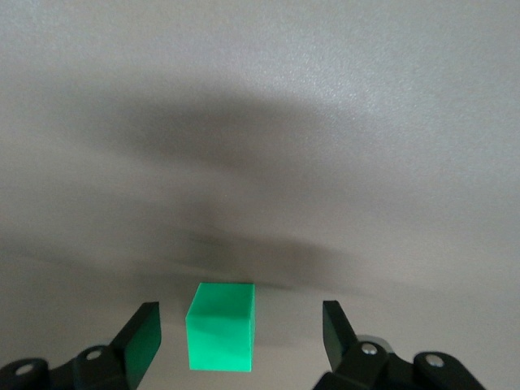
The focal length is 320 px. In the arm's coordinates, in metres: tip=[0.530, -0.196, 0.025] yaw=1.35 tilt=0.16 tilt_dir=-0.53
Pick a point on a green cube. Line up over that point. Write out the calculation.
Green cube: at (220, 326)
Going straight down, the gripper lands at: (242, 300)
Offset right in the image ≈ -0.010 m
Offset up in the image ≈ -0.008 m
Image right, in the arm's axes = (cos(yaw), sin(yaw)) = (cos(1.35), sin(1.35)) = (0.219, 0.976)
Image up, in the arm's axes = (-sin(yaw), cos(yaw)) = (-0.976, 0.219)
Move = offset right × image right + offset up × image up = -0.010 × (0.219, 0.976) + (-0.008) × (-0.976, 0.219) = (0.006, -0.012) m
Goal = tip + move = (0.530, -0.196) + (0.006, -0.012) = (0.536, -0.208) m
Length of the move = √(0.006² + (-0.012)²) = 0.013 m
Lined up already (within 0.02 m)? 0.013 < 0.02, so yes
